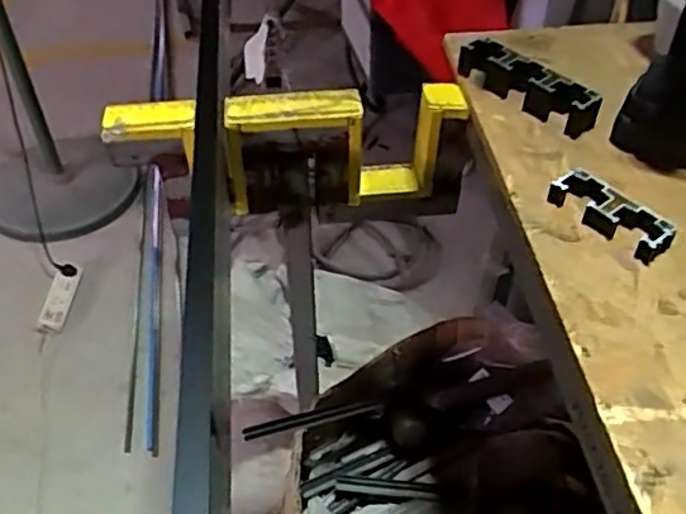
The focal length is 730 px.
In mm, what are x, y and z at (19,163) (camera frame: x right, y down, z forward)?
(-896, -258, 2016)

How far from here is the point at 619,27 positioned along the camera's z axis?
74.0 centimetres

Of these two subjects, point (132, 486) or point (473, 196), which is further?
point (473, 196)

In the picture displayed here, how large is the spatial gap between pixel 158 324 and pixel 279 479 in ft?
1.845

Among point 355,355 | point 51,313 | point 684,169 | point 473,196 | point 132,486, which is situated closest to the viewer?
point 684,169

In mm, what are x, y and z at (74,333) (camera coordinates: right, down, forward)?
(-611, 174, 1654)

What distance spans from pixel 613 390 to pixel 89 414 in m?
1.310

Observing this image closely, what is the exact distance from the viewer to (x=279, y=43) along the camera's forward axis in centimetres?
146.7

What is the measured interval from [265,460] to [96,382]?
1.600 ft

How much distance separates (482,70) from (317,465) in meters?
0.622

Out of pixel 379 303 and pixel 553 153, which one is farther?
pixel 379 303

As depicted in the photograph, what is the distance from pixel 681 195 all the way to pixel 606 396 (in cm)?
22.1

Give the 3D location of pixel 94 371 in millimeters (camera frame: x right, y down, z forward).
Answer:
(-545, 251, 1593)

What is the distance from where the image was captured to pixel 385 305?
1.382 m

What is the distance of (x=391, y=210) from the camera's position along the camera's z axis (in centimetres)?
76.1

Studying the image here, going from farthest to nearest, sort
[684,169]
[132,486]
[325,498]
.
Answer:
[132,486]
[325,498]
[684,169]

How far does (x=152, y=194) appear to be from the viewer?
204.0cm

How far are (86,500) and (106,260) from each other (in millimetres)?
681

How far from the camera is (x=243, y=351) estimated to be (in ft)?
4.134

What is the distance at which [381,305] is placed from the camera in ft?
4.524

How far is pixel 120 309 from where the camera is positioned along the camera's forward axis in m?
1.742

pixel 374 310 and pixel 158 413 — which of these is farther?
pixel 158 413

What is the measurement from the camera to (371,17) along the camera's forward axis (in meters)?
1.723
